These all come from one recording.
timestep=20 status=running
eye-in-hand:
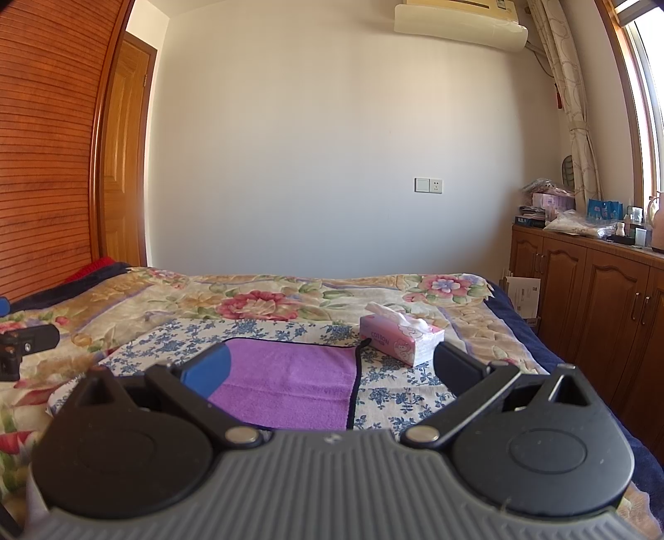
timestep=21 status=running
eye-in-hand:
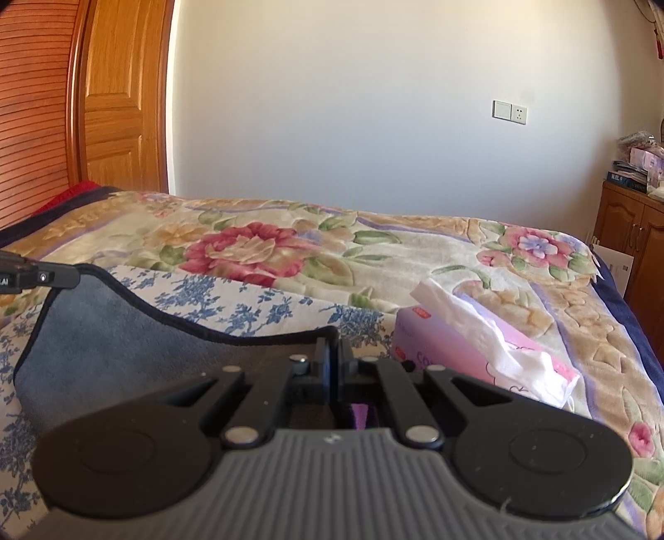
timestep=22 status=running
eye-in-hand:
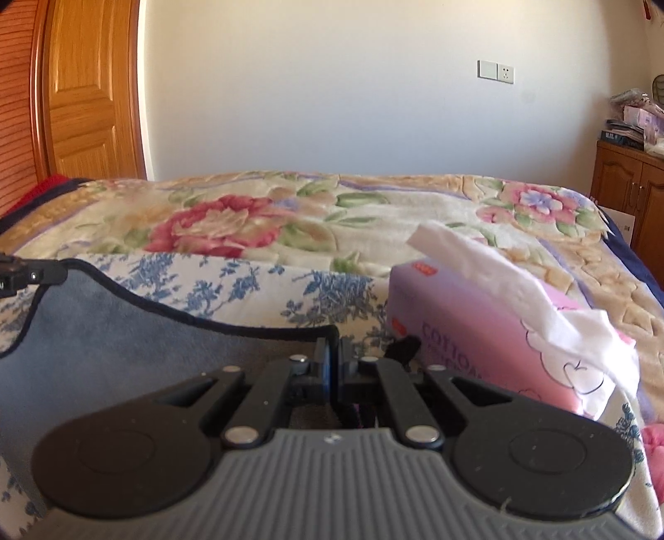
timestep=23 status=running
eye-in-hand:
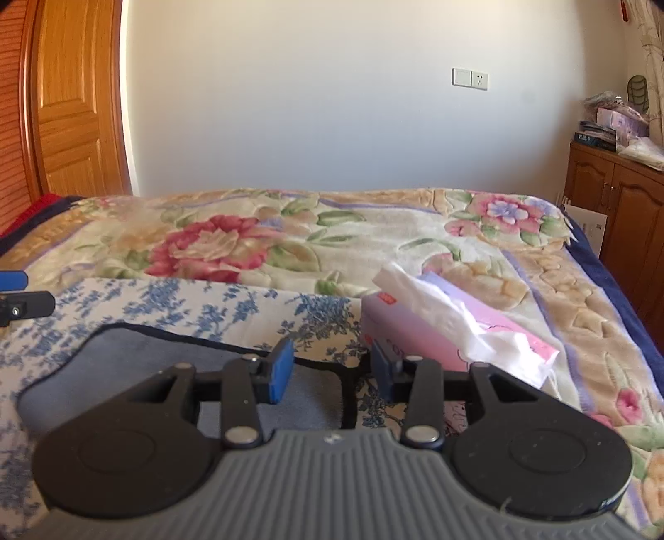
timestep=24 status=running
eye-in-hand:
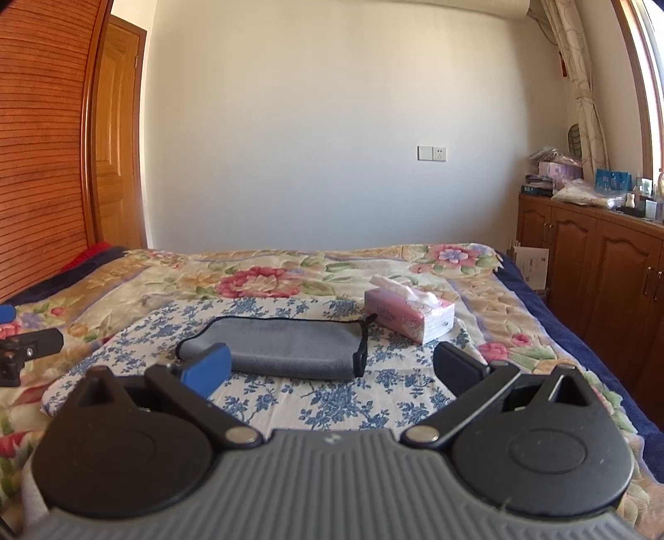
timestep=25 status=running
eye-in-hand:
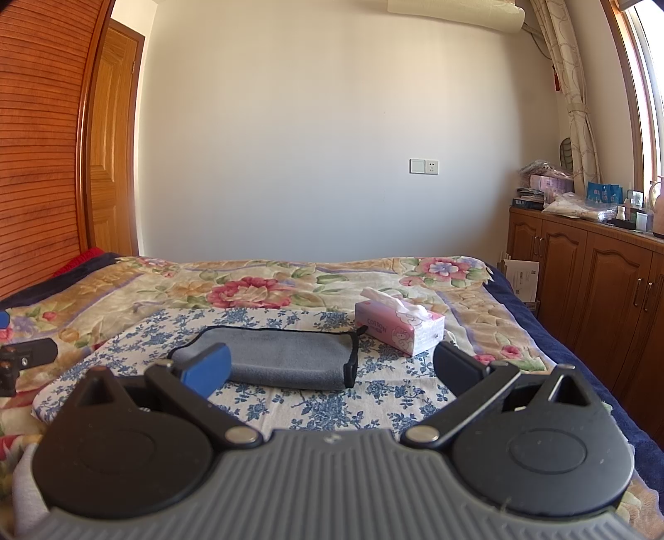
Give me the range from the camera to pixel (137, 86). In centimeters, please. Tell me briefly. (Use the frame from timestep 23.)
That's 132.0 cm.
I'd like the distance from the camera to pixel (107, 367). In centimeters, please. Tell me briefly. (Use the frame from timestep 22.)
16.4 cm or so.
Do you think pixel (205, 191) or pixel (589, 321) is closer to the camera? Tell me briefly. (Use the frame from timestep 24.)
Pixel (589, 321) is in front.
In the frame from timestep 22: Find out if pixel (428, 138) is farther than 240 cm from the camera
No.
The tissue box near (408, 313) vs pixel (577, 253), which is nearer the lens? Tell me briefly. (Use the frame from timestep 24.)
The tissue box near (408, 313) sits closer.
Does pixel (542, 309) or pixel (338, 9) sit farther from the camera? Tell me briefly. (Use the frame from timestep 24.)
Pixel (338, 9), it's more distant.
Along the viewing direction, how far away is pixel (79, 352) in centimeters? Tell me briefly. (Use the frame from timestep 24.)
The camera is 46.3 cm from pixel (79, 352).
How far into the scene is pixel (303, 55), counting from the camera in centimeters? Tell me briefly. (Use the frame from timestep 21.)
Its depth is about 126.9 cm.
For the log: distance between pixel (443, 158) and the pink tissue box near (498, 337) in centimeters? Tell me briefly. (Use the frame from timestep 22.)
Best guess: 133.8 cm.
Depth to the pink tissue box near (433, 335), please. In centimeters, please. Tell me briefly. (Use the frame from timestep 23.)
Depth: 21.0 cm.
